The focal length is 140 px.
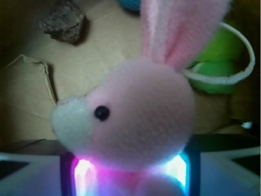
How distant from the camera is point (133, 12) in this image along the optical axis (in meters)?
0.12

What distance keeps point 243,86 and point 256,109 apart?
0.079ft

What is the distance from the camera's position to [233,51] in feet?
0.34

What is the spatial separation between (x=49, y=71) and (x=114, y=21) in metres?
0.08

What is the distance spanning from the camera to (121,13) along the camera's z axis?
11.9 cm

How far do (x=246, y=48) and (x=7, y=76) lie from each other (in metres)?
0.22

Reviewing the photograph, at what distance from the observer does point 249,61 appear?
10.6 cm

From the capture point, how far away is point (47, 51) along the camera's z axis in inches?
4.84

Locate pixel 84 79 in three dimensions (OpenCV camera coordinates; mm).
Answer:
(-37, -19, 126)

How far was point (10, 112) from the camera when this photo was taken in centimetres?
12.9

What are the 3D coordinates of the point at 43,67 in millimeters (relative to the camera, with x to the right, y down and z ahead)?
(-76, -31, 123)

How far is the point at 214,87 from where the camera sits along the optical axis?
11.5cm

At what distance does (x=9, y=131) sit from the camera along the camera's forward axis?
0.13 metres

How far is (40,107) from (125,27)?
0.363 ft

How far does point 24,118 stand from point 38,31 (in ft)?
0.28

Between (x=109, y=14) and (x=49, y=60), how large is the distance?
71mm

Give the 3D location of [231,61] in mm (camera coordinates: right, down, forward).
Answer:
(90, -32, 105)

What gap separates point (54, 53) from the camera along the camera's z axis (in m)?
0.12
